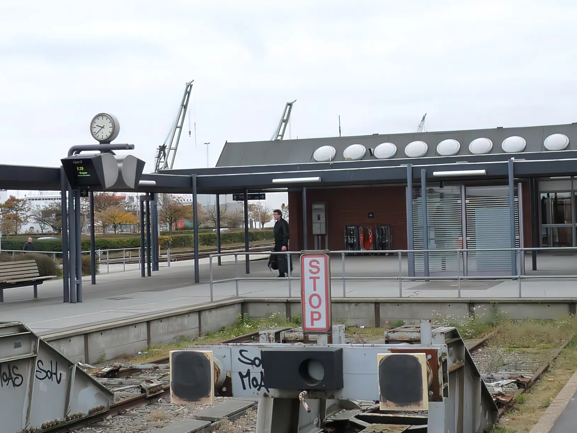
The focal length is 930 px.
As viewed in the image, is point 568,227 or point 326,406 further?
point 568,227

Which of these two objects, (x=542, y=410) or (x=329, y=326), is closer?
(x=329, y=326)

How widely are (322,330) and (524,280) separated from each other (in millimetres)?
15960

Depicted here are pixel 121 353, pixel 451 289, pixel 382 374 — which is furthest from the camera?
pixel 451 289

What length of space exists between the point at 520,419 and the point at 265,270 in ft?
64.1

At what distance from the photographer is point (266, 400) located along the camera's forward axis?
7.39 metres

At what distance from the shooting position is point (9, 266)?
22.5 meters

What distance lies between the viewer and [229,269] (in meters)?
29.7

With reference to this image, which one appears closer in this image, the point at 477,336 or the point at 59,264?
the point at 477,336

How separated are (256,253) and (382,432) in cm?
3103

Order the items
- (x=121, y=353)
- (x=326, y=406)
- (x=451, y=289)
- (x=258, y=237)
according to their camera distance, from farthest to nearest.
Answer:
(x=258, y=237) → (x=451, y=289) → (x=121, y=353) → (x=326, y=406)

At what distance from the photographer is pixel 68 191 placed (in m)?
20.3

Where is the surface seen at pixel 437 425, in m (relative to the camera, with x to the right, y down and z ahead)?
(1.12, 1.56, 6.93)

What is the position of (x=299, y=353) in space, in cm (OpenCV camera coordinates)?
(8, 93, 641)

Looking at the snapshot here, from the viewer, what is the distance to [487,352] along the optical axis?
14.3m

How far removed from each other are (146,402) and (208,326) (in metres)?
7.17

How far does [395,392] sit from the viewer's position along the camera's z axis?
244 inches

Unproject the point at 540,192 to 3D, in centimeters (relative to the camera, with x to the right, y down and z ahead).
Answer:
(844, -80, 3072)

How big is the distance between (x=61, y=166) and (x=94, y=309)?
3345 mm

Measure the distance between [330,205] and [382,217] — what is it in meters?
2.05

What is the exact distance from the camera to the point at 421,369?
6.18 metres

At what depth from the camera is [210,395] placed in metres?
6.63

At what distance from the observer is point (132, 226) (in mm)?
64232
